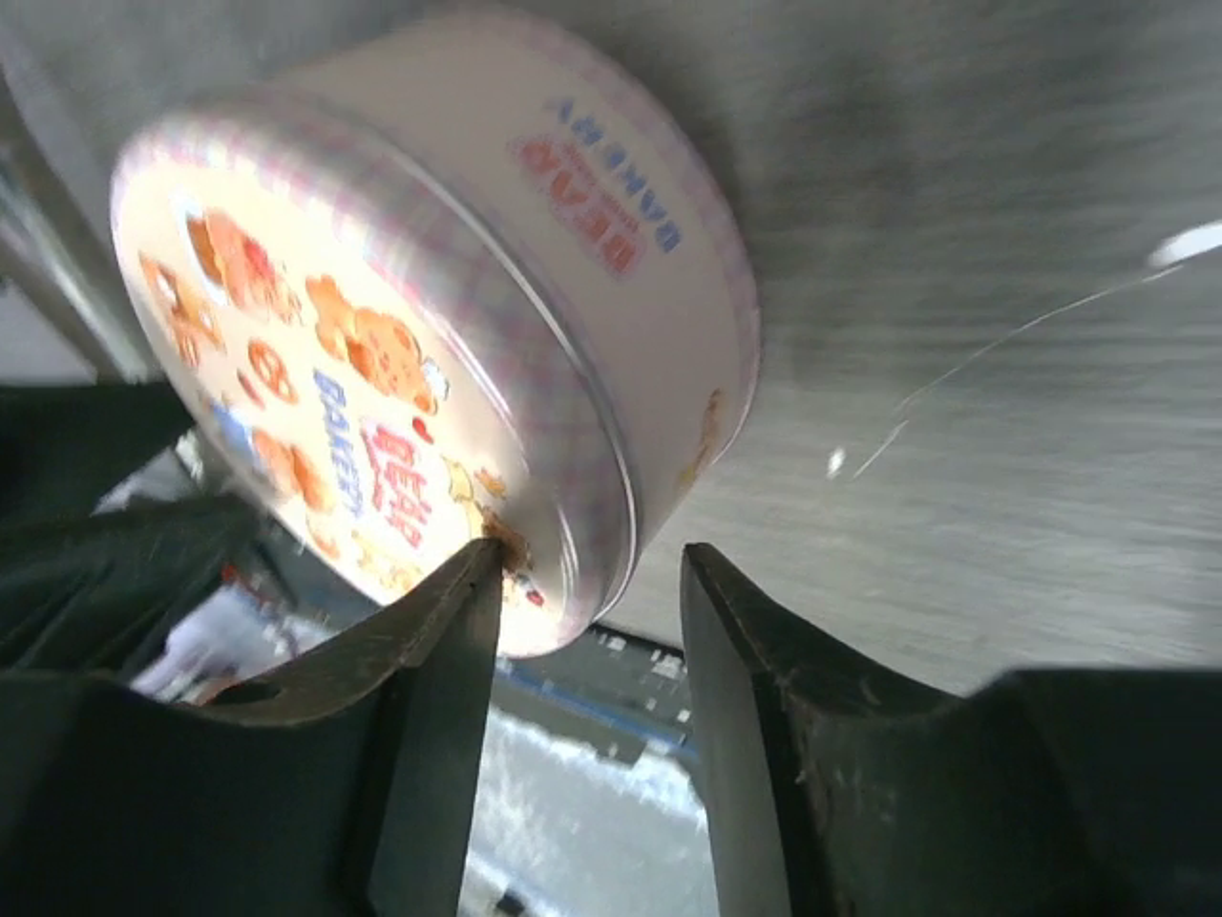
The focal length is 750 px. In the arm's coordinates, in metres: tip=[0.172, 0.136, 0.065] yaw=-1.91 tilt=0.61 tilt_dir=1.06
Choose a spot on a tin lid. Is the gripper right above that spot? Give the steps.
Tin lid: at (379, 373)
Spot straight below the gripper: (589, 556)
Offset right in the image ≈ -0.036 m
Offset up in the image ≈ 0.037 m
Image right, in the arm's axes = (cos(yaw), sin(yaw)) = (cos(-1.91), sin(-1.91)) = (-0.333, -0.943)
Image up, in the arm's axes = (-sin(yaw), cos(yaw)) = (0.943, -0.333)
Move = offset right × image right + offset up × image up = -0.036 × (-0.333, -0.943) + 0.037 × (0.943, -0.333) = (0.047, 0.022) m
Goal = tip + move = (0.172, 0.136) + (0.047, 0.022) = (0.219, 0.158) m
Distance to move = √(0.047² + 0.022²) = 0.052 m
Lined up (within 0.02 m)? 0.052 ≥ 0.02, so no
